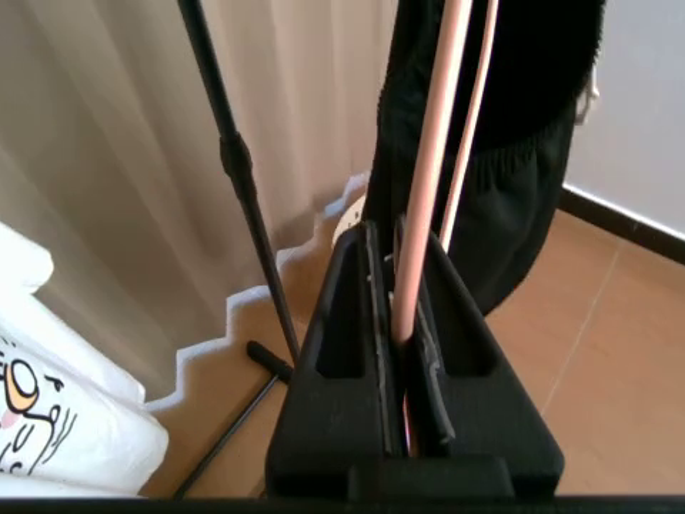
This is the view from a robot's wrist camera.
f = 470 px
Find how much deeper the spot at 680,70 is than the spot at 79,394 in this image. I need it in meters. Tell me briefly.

About 0.484 m further away.

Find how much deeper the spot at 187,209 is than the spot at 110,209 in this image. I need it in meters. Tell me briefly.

About 0.128 m further away.

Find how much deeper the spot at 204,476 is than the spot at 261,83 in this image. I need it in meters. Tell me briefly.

About 0.248 m further away.

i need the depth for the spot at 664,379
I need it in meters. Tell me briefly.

1.187 m from the camera.

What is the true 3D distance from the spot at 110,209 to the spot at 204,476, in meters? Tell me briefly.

About 0.684 m, straight-line.

